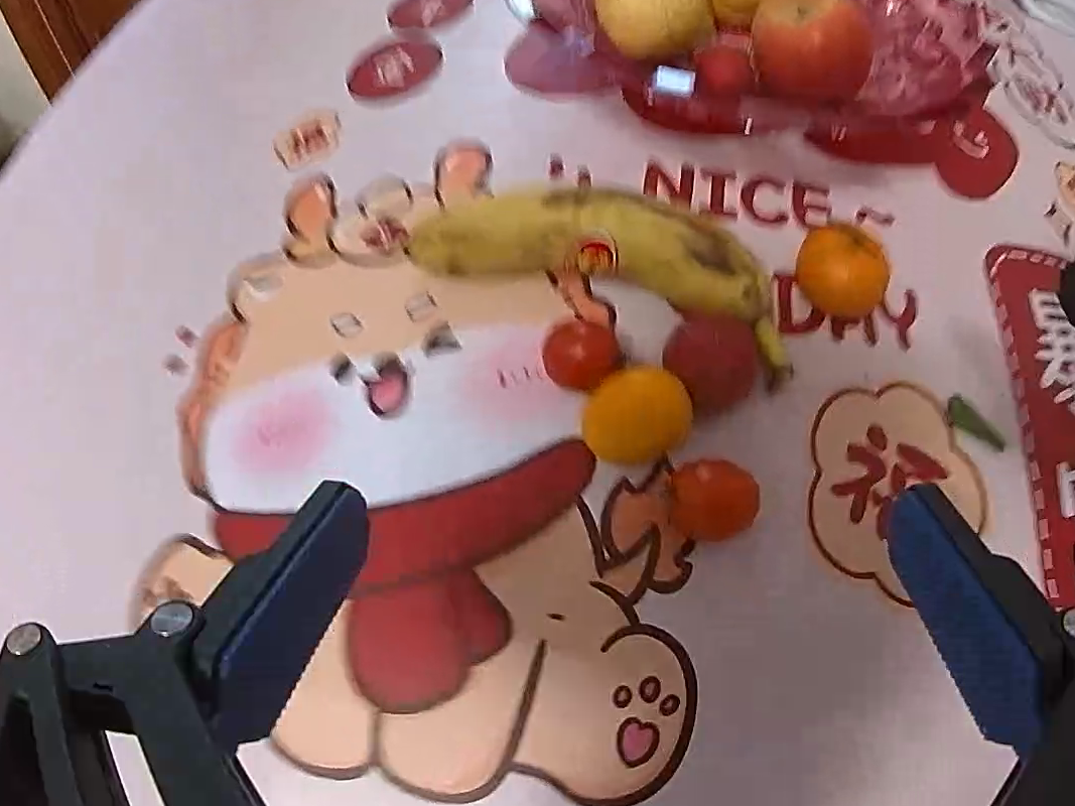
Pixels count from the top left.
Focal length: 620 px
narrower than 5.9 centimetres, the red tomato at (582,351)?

yes

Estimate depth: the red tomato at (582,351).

~0.205 metres

